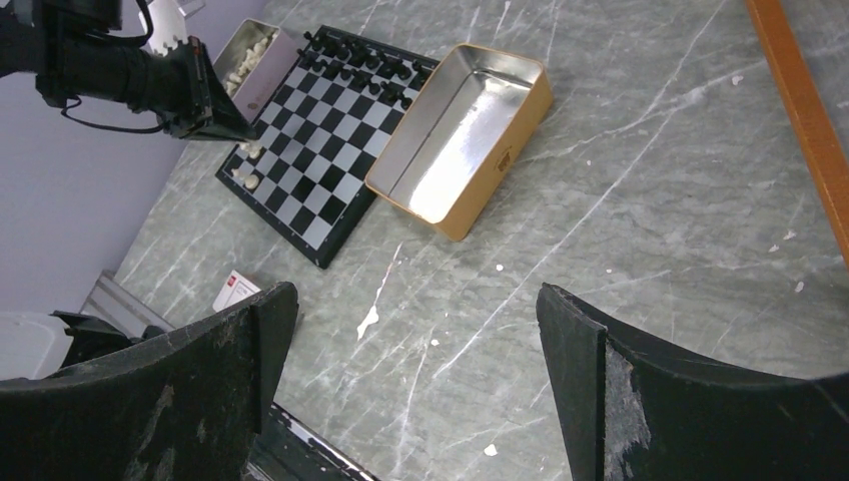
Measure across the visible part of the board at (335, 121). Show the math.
Physical size: about 27.9 cm
Edge pixels: (270, 224), (385, 45)
Size in the image = sqrt((385 - 270)^2 + (224 - 45)^2) = 213 px
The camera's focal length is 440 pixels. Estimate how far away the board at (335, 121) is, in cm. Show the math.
Distance from the camera = focal length * physical size / size in the image = 440 * 27.9 / 213 = 57.6 cm
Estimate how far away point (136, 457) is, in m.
0.070
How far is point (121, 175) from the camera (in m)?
0.702
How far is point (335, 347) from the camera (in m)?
0.466
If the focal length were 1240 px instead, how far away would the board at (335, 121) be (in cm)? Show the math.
Distance from the camera = focal length * physical size / size in the image = 1240 * 27.9 / 213 = 162.4 cm
